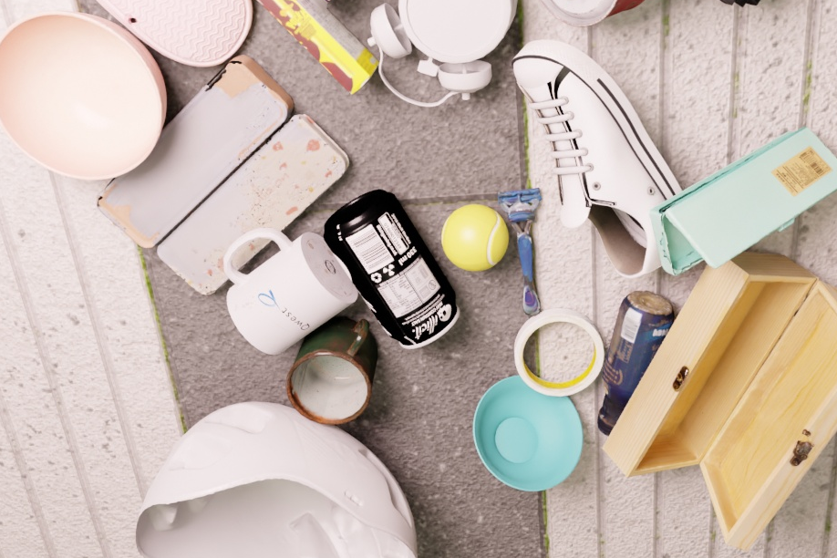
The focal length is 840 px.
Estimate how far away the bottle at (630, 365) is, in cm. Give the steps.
Endpoints: (669, 300), (598, 427)
Physical size ≈ 15.2 cm
Size in pixels = √((669 - 598)² + (427 - 300)²) = 145 px
Distance from the camera = focal length × physical size / size in pixels = 840 × 15.2 / 145 = 88.1 cm
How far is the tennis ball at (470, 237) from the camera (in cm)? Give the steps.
Endpoints: (440, 237), (509, 237)
Physical size ≈ 6.7 cm
Size in pixels = 509 - 440 = 69 px
Distance from the camera = focal length × physical size / size in pixels = 840 × 6.7 / 69 = 81.6 cm
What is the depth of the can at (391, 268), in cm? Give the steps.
Endpoints: (349, 201), (439, 338)
Physical size ≈ 16.0 cm
Size in pixels = √((439 - 349)² + (338 - 201)²) = 164 px
Distance from the camera = focal length × physical size / size in pixels = 840 × 16.0 / 164 = 82.0 cm
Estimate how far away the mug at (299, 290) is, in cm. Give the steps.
Endpoints: (230, 318), (330, 248)
Physical size ≈ 12.0 cm
Size in pixels = √((330 - 230)² + (318 - 248)²) = 122 px
Distance from the camera = focal length × physical size / size in pixels = 840 × 12.0 / 122 = 82.6 cm
